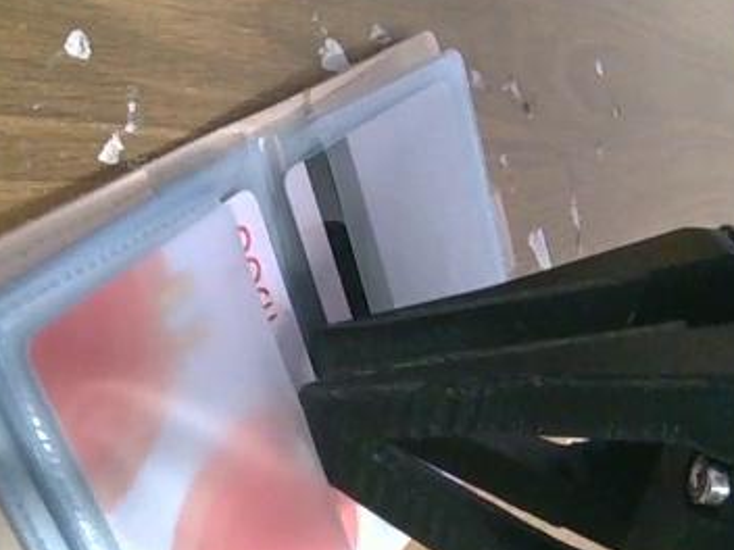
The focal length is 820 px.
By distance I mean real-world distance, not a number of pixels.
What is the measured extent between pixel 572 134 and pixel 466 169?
110mm

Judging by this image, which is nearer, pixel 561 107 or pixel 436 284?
pixel 436 284

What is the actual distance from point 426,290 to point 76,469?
0.307 ft

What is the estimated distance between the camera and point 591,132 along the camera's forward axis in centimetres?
31.0

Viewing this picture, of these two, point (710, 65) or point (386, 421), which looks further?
point (710, 65)

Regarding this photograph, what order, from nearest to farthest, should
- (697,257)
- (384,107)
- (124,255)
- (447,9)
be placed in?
(124,255), (697,257), (384,107), (447,9)

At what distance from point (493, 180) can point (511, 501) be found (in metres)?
0.10

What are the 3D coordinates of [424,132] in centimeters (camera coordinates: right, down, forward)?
(1.2, -3.1, 18.4)

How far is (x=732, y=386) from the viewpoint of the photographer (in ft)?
0.36

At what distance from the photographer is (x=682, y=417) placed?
11.2 cm

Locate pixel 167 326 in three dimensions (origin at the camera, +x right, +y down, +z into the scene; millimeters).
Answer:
(-30, 8, 122)

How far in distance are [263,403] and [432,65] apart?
9.2cm

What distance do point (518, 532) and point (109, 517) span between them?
6.8 cm

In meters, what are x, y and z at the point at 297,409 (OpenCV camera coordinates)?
(-0.013, 0.024, 0.146)

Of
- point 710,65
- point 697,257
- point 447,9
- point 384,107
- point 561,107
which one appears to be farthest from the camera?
point 710,65

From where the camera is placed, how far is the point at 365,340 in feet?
0.50

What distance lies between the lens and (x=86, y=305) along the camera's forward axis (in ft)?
0.36

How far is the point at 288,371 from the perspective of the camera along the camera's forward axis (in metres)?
0.14

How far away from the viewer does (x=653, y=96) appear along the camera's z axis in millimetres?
379

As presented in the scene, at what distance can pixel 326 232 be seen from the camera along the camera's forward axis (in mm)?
156

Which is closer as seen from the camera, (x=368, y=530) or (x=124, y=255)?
(x=124, y=255)

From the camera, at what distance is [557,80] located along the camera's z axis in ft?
0.93
